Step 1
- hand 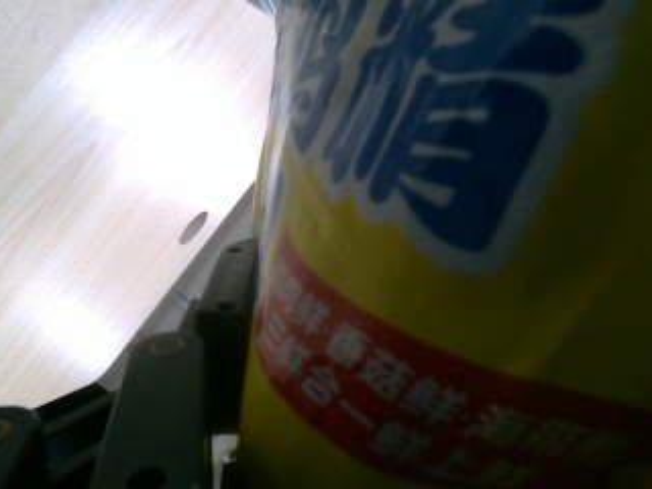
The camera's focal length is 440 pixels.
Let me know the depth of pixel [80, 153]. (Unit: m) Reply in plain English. The range from the camera to pixel [80, 153] is 0.235 m.
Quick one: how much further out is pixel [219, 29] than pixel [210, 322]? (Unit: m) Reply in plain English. Along the optical axis, pixel [219, 29] lies beyond pixel [210, 322] by 0.190 m.
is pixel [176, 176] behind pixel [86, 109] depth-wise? yes
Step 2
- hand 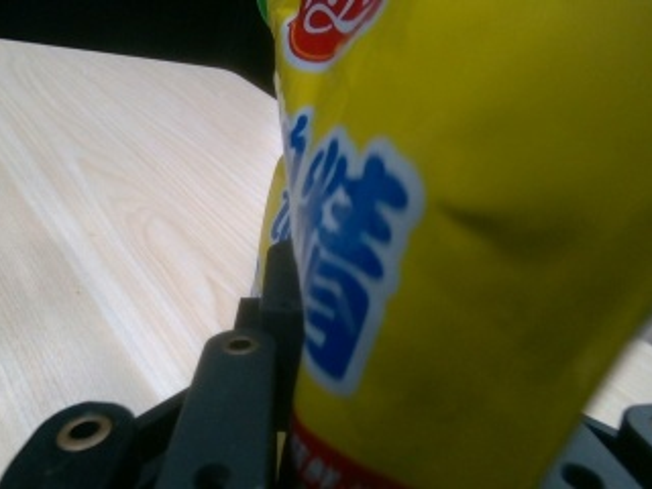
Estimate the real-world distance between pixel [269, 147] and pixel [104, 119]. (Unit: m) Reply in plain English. Pixel [269, 147] and pixel [104, 119] sit about 0.172 m from each other.
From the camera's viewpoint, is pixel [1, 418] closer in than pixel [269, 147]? yes
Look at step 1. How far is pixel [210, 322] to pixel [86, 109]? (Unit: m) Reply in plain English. In the real scene, pixel [210, 322] and pixel [86, 109] are separated by 0.192 m, point to point.
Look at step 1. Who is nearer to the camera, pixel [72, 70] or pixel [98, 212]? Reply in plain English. In the comparison between pixel [72, 70] and pixel [98, 212], the closer to the camera is pixel [72, 70].
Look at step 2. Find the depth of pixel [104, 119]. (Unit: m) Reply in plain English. The distance between the lens and pixel [104, 119] is 0.401 m.
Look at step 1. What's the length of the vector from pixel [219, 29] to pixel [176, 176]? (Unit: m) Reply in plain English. The distance separating pixel [219, 29] and pixel [176, 176] is roughly 0.109 m.
